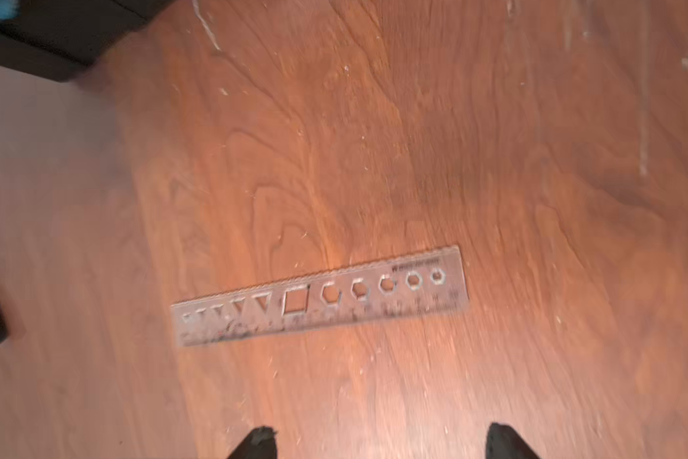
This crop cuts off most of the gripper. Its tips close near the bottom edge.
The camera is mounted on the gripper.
**Does the end effector need a leftward or rightward shift to align with the ruler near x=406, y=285?**
right

**How far should I advance the hand so its fingertips are level with the ruler?**
approx. 9.6 cm

